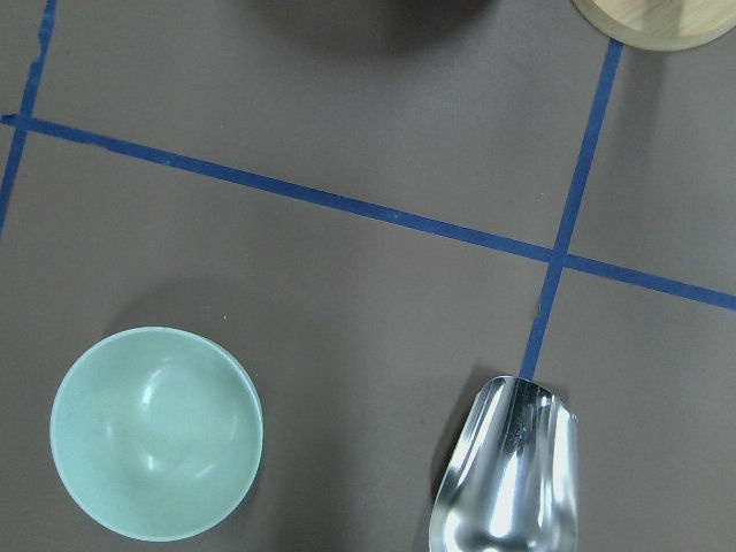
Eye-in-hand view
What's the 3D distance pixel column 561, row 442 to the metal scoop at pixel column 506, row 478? About 4.6cm
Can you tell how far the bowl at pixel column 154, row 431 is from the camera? About 37.9cm
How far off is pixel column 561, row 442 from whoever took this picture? About 36.3cm
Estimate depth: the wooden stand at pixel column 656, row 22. About 36.2cm
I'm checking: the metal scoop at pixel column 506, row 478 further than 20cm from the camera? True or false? True
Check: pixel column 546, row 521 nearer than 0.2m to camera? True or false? False
